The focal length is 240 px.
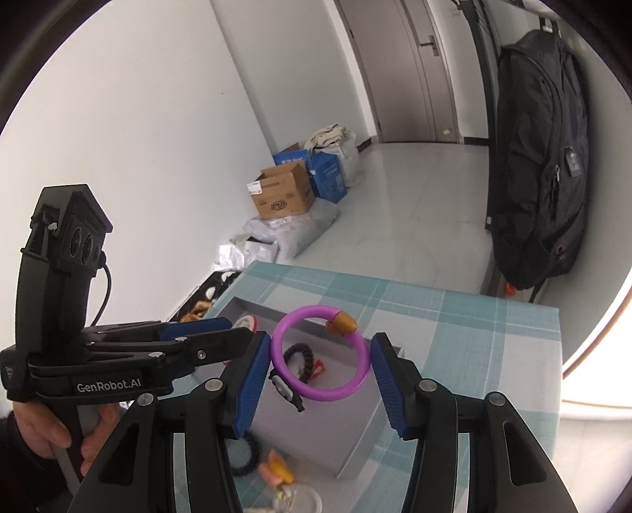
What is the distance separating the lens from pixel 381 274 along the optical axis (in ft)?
2.940

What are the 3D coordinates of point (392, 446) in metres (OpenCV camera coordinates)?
(0.054, 0.135, 0.150)

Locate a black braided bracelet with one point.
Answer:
(301, 355)

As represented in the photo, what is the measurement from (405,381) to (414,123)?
8.185 ft

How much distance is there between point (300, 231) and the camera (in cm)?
109.3

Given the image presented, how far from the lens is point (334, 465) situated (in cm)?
14.9

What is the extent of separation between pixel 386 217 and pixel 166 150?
108.1 cm

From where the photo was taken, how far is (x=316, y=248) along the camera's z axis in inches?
44.19

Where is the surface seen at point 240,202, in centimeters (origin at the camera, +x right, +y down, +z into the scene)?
(-41.7, -36.9, 116.3)

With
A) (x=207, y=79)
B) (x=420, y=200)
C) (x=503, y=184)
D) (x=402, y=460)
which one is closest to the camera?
(x=402, y=460)

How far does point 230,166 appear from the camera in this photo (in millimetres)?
1062

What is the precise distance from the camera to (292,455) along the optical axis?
0.163 metres

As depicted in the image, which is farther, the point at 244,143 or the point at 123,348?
the point at 244,143

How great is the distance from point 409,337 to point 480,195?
1277 millimetres

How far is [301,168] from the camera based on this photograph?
110.8cm

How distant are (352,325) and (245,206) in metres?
1.215

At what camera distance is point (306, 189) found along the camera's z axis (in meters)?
1.145

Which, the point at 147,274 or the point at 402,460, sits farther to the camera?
the point at 147,274

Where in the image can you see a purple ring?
(327, 395)
